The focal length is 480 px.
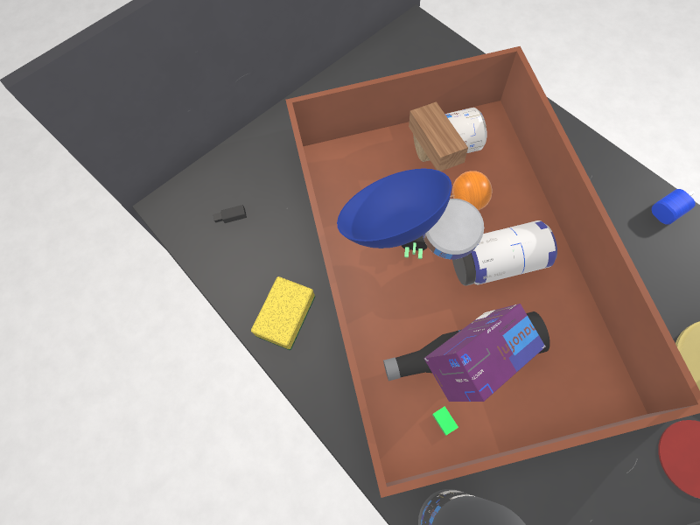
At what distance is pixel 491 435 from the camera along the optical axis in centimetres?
67.5

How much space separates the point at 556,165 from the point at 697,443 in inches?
17.30

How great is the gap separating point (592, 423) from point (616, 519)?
12.0 cm

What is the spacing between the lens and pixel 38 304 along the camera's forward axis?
5.214ft

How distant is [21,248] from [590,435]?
183.1 centimetres

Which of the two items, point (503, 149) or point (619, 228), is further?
point (503, 149)

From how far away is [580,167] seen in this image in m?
0.701

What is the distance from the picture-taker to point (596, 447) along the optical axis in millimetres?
665

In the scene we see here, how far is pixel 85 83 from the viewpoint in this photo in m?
0.643

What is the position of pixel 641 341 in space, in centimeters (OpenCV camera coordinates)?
(39.4, 10.7, 64.8)

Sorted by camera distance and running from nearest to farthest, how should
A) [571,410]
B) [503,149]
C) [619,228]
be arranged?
1. [571,410]
2. [619,228]
3. [503,149]

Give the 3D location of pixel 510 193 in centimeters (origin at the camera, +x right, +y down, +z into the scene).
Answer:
(27.6, -11.8, 82.3)

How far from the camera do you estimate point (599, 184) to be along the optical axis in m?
0.824

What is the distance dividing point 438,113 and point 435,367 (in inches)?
15.92

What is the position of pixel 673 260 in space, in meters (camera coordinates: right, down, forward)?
(0.515, -0.003, 0.764)

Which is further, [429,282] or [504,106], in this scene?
[504,106]

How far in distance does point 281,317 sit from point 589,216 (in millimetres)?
479

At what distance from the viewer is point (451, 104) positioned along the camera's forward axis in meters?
0.878

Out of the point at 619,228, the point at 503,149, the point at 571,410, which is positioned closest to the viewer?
the point at 571,410

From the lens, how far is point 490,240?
714mm

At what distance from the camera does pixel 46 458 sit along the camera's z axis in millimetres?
1398

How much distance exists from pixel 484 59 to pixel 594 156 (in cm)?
26.2
